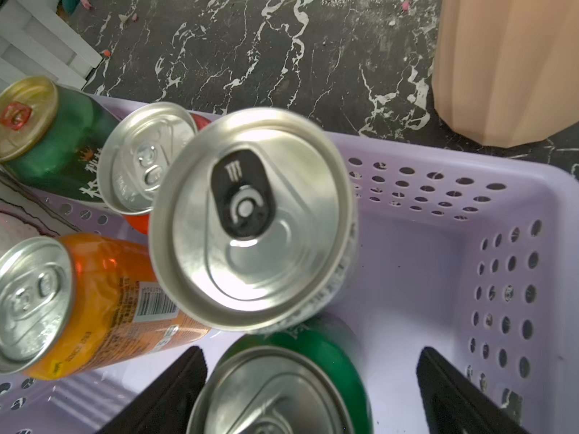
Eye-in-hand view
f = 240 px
(1) Tell me whether the orange can seen at (75, 309) is left or right of the end effector.
Solution: Left, I think.
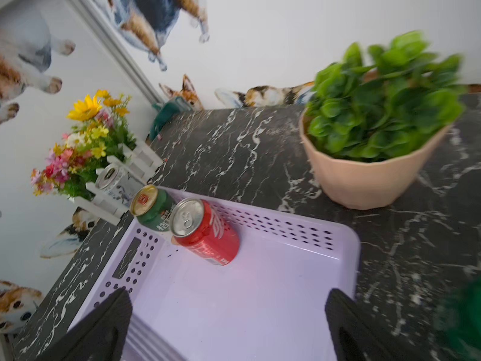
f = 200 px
(2) Tell me whether the green can seen at (153, 205) is left or right of the end effector.
Solution: Left, I think.
